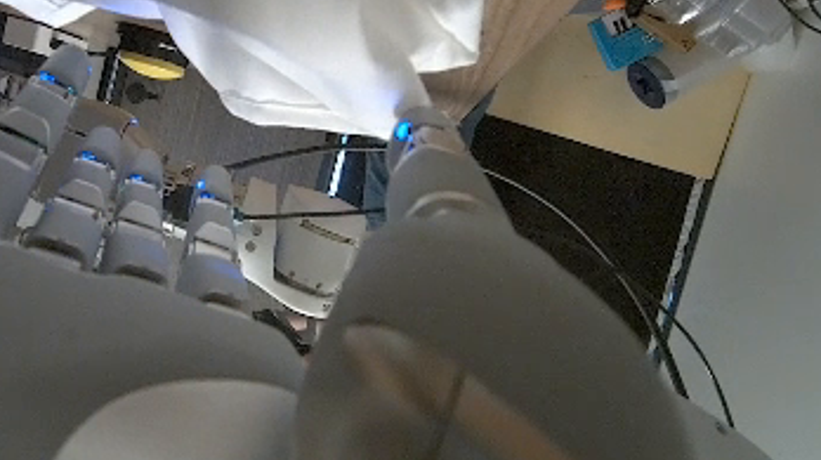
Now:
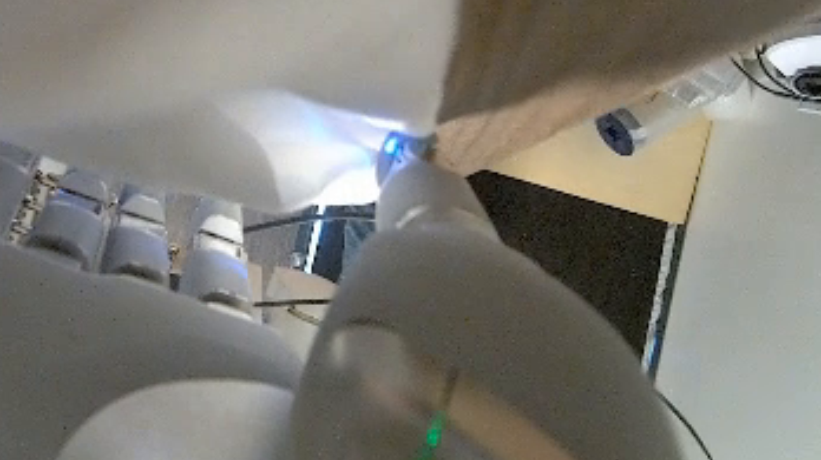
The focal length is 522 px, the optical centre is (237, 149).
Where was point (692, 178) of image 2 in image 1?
[724, 130]
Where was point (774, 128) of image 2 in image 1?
[816, 78]
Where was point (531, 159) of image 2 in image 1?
[555, 109]
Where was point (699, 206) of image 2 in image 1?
[729, 160]
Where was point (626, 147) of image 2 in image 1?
[657, 99]
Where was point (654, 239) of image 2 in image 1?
[680, 193]
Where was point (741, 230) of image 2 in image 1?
[772, 183]
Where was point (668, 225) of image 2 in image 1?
[696, 180]
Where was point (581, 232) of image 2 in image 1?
[604, 185]
